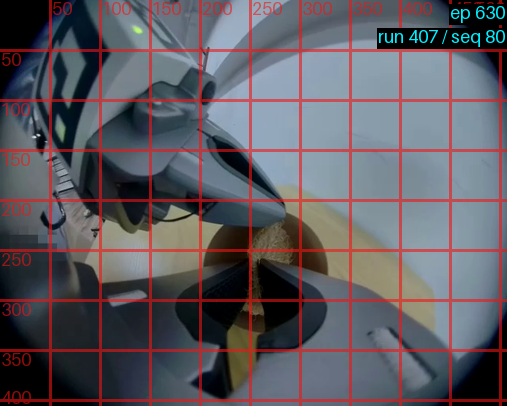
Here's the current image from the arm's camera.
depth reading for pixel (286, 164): 19.2 inches.
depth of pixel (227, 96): 36.6 inches.
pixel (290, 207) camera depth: 12.3 inches.
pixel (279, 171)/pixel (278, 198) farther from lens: Pixel (279, 171).
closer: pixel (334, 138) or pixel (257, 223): Pixel (257, 223).
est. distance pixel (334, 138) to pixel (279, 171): 10.7 inches.
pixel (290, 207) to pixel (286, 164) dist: 9.9 inches.
